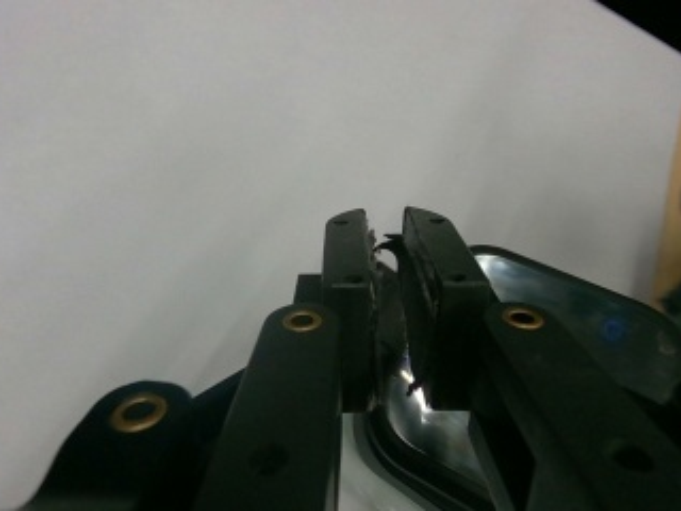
**Is the spot at pixel (633, 318) less than 20 centimeters out from the lens?**
Yes

**camera distance: the spot at pixel (337, 235) less than the spot at pixel (3, 220)?**
Yes

**Distance of the spot at pixel (120, 20) from the lens? I need it in centimetres. A rough figure will do. Digits only.**
26

**Say the depth of the spot at pixel (67, 71). I need it in centimetres. A rough figure will do. Digits only.**
24

**Could you check if the spot at pixel (247, 167) is closer to the camera than 14 centimeters?**
No

**Distance of the spot at pixel (30, 133) from the lens? I need it in centimetres. A rough figure will do. Digits only.**
22

**how far apart the spot at pixel (3, 220) and the spot at pixel (67, 71)
I need it in centimetres. A rough figure will do. Digits only.**
9

**Can you estimate how far the spot at pixel (337, 235) is from the spot at pixel (120, 20)? I need it in centimetres. A rough figure will do. Digits only.**
24

